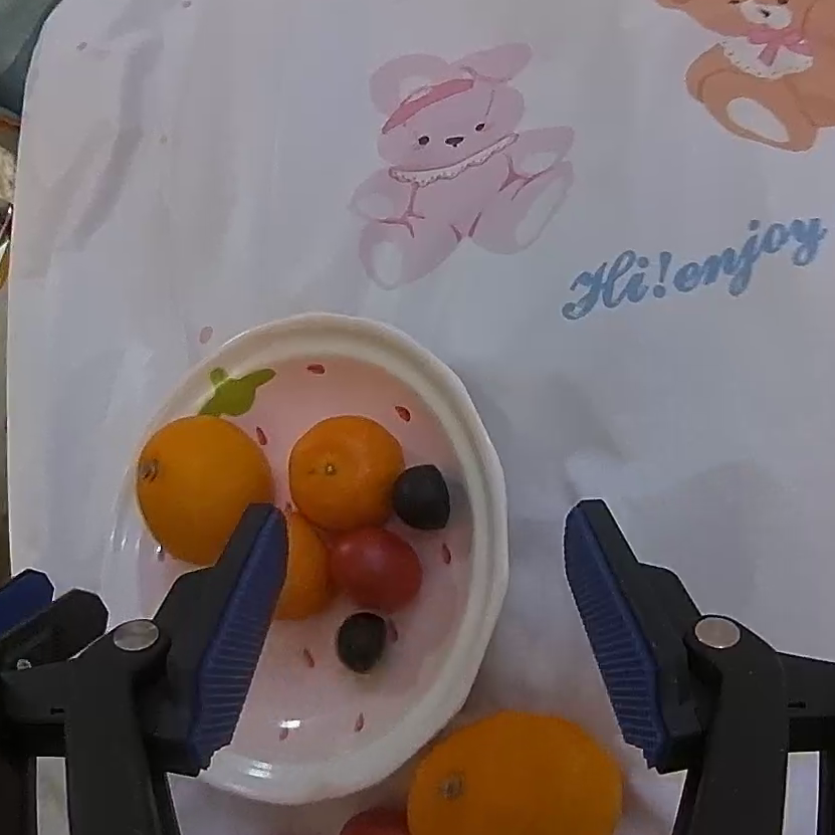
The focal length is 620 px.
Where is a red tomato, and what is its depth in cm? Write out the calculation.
Pixel: (375, 567)
Opposite edges: (342, 534), (409, 601)
Apparent size = sqrt((409 - 342)^2 + (601 - 534)^2) = 95 px
Real size ≈ 3.3 cm
Distance = focal length * real size / apparent size = 620 * 3.3 / 95 = 21.5 cm
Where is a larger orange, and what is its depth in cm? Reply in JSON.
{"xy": [513, 807], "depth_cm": 12.9}
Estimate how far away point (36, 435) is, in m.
0.33
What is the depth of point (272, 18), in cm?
40.1
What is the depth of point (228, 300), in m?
0.31
